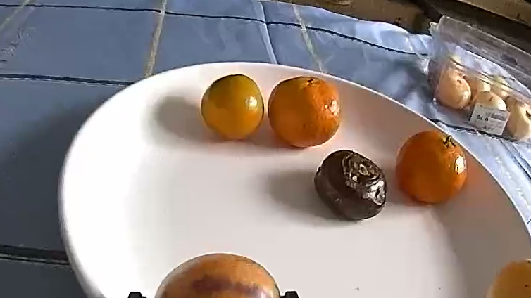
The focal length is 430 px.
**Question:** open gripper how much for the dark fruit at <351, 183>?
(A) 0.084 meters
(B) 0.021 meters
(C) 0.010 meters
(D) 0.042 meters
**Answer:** (D)

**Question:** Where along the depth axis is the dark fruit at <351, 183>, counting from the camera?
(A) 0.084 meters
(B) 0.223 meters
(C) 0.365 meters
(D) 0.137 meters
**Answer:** (B)

